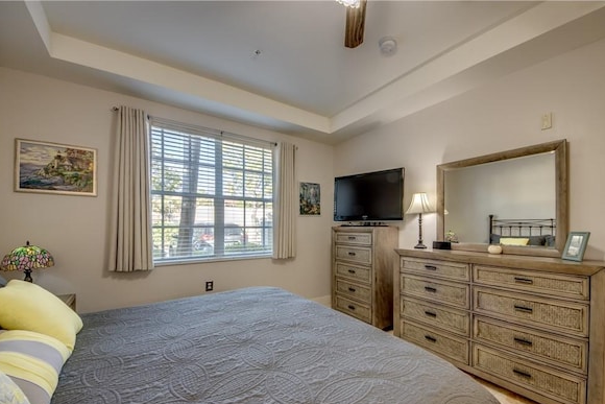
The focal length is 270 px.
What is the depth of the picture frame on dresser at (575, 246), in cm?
184.0
